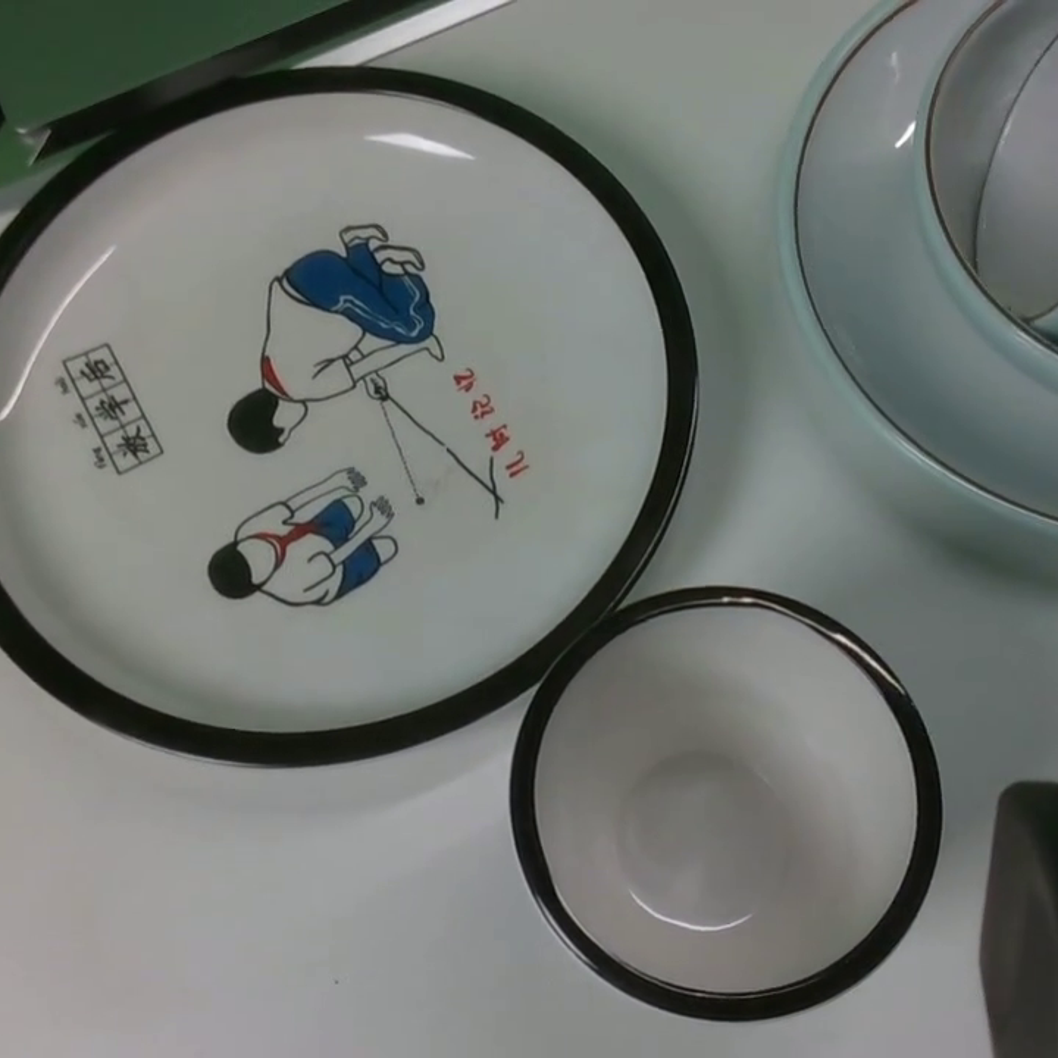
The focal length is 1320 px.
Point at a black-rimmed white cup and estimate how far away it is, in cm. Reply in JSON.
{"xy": [722, 773], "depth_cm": 30.5}
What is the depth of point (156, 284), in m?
0.354
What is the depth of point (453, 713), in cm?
29.7
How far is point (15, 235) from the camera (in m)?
0.342
